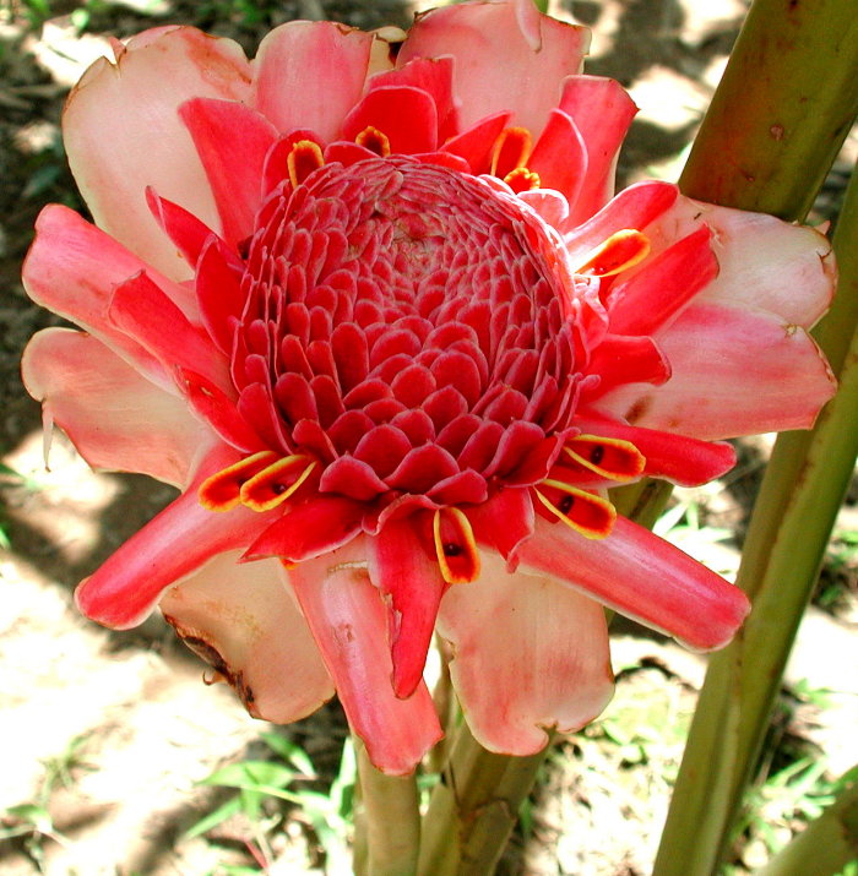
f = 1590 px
Am I right that the central flower cone located at (406, 332) is wider than 0.044m? Answer yes or no.
Answer: Yes.
How far does the camera sit from the curled petal located at (148, 135), in metres?
Answer: 0.331
